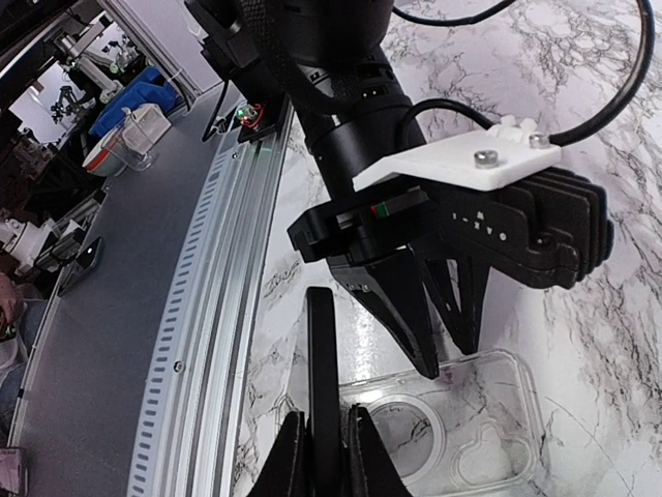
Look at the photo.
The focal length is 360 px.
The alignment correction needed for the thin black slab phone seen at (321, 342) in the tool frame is 1 mm left and 21 mm up.
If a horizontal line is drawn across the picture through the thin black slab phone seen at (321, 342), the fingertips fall below it.
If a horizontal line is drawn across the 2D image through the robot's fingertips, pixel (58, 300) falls above it.
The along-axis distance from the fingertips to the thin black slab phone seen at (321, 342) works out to 14 mm.
